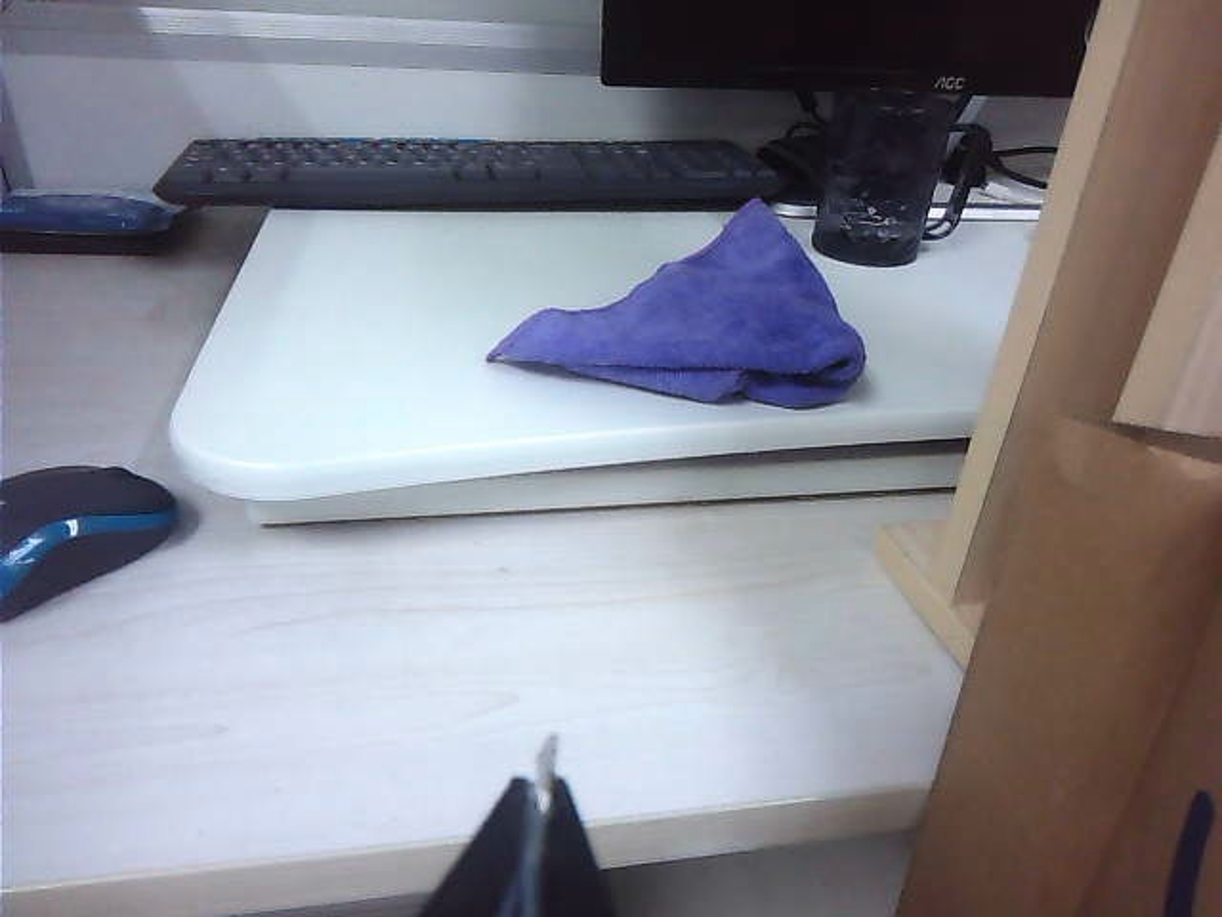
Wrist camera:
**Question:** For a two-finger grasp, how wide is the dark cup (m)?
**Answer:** 0.069m

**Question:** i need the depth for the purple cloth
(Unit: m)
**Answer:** 0.399m

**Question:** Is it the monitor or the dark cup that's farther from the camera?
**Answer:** the monitor

